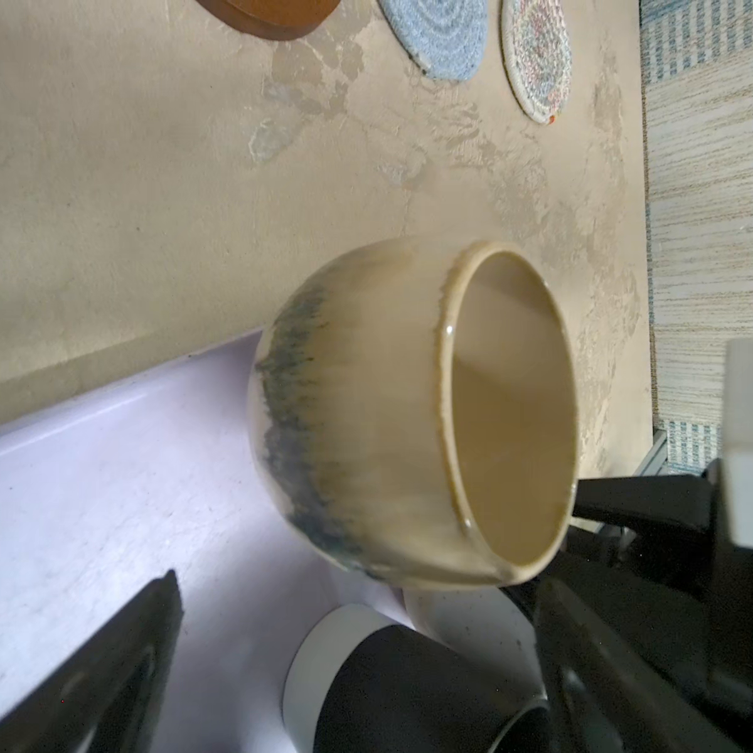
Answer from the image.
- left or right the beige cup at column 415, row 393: right
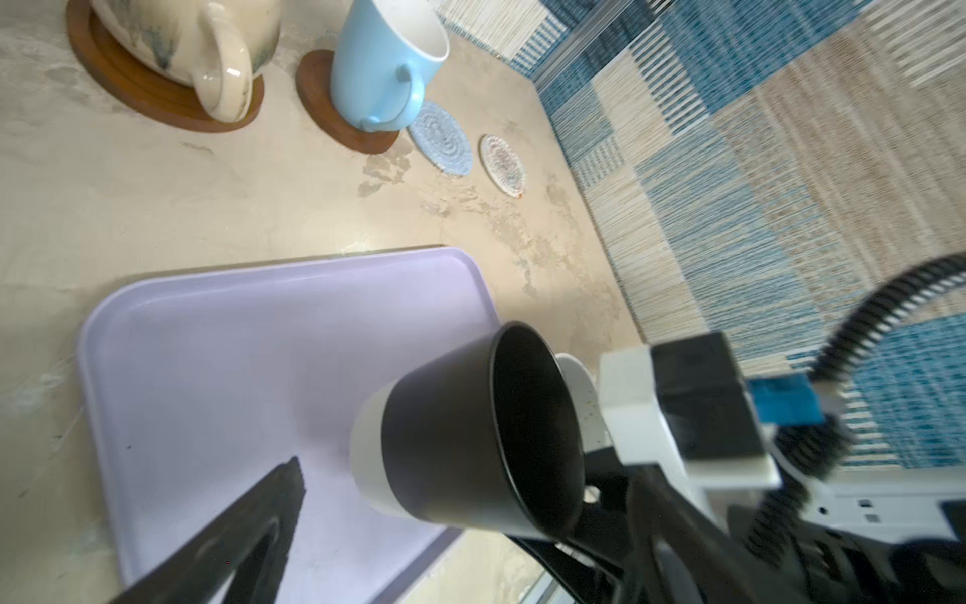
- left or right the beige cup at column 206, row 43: left
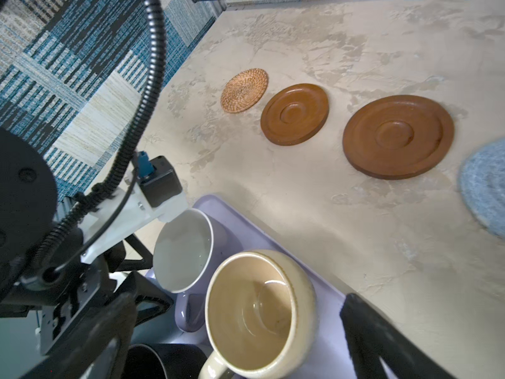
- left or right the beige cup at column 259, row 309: right
